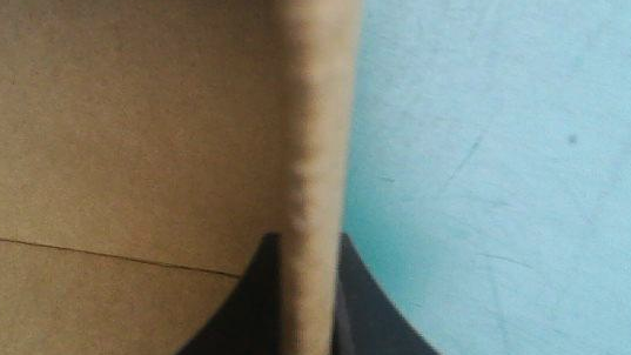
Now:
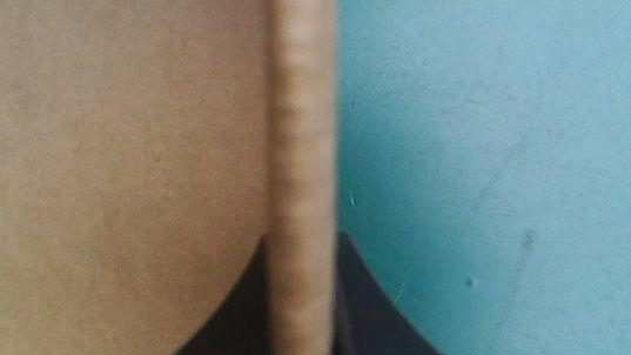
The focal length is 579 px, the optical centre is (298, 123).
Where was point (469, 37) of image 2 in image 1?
out of view
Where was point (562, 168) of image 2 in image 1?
out of view
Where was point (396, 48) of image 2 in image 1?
out of view
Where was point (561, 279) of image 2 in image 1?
out of view
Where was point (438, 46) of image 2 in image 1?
out of view
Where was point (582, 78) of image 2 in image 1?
out of view
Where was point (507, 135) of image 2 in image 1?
out of view
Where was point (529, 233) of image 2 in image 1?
out of view
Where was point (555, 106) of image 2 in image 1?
out of view
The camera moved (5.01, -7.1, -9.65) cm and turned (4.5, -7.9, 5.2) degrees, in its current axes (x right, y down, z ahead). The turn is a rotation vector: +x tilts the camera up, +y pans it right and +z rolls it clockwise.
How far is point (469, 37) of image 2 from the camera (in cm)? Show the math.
Match in image 1: out of view, so can't triangulate
Depth ≈ 33.0 cm
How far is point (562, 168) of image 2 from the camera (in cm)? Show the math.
Match in image 1: out of view, so can't triangulate
Depth ≈ 30.9 cm
